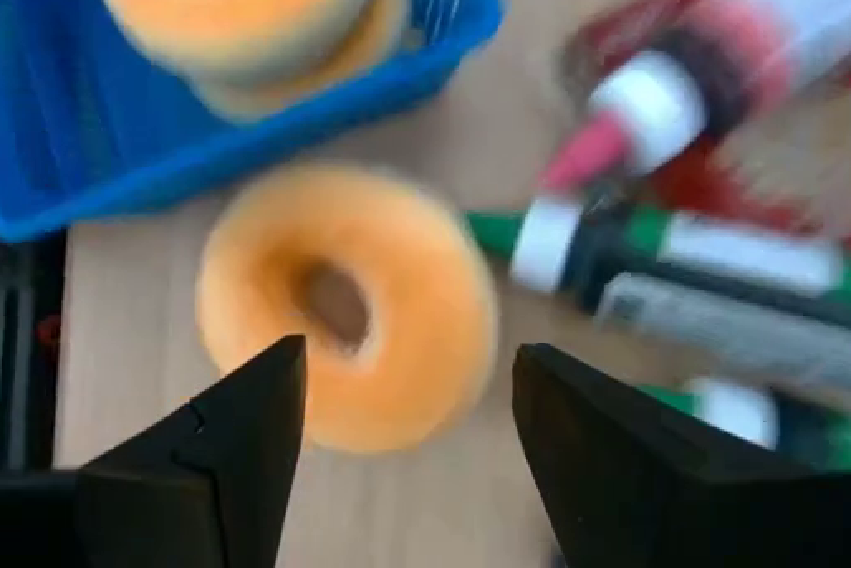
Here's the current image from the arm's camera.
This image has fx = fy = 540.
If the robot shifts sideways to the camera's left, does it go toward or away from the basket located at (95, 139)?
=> Toward
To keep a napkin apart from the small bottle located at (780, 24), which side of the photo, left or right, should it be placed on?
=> Left
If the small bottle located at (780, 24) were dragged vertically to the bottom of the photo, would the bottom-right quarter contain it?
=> Yes
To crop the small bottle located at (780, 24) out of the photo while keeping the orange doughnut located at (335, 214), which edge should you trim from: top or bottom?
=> Top
